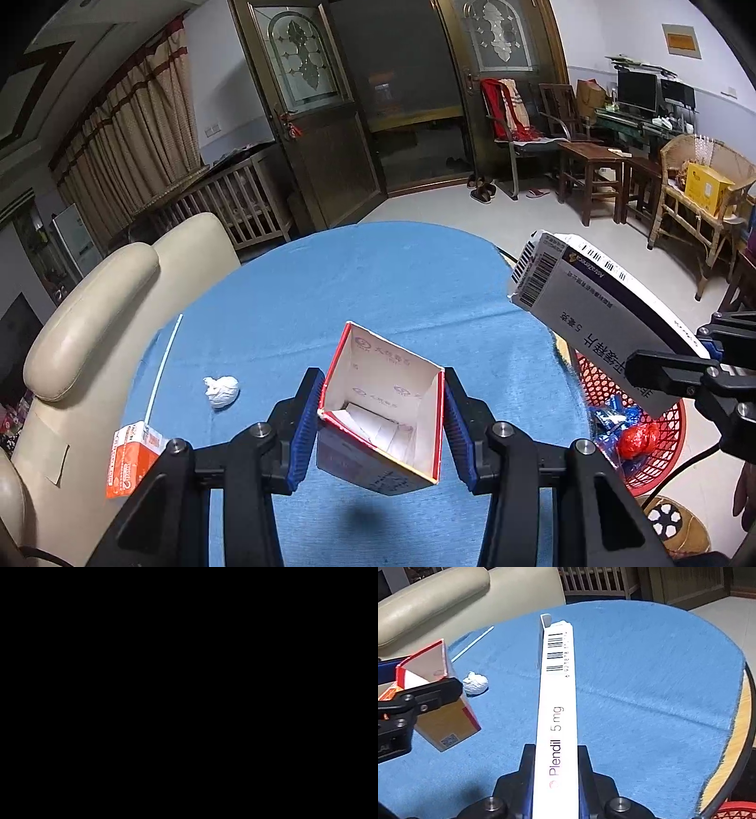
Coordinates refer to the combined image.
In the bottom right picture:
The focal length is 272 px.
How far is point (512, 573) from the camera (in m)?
1.034
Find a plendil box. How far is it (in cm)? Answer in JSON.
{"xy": [555, 722], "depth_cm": 10.9}
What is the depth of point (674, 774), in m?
0.282
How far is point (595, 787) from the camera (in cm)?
8.7
